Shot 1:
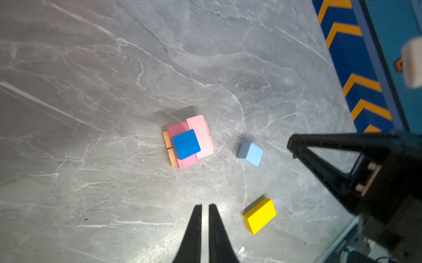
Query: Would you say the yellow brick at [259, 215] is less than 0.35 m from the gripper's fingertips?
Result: Yes.
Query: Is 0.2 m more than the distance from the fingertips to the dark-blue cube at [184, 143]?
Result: Yes.
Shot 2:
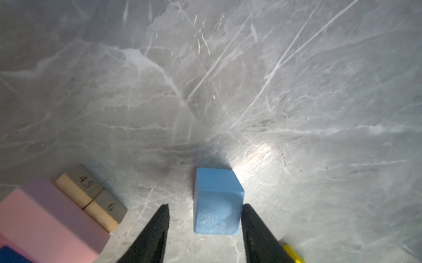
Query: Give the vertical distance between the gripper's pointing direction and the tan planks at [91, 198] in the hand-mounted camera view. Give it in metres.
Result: 0.002 m up.
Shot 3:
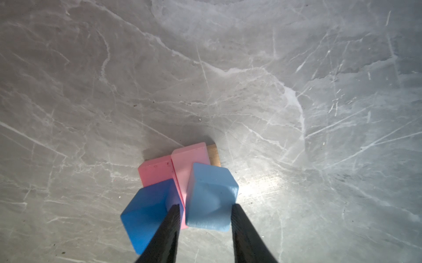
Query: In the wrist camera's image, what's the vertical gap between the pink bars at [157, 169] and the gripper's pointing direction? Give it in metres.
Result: 0.006 m up.
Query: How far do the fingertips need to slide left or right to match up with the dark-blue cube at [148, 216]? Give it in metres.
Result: 0.035 m to the left.
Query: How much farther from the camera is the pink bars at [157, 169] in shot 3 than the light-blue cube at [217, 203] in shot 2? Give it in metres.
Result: 0.029 m.
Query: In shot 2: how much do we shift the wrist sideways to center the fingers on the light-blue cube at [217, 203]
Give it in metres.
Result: 0.008 m to the right.
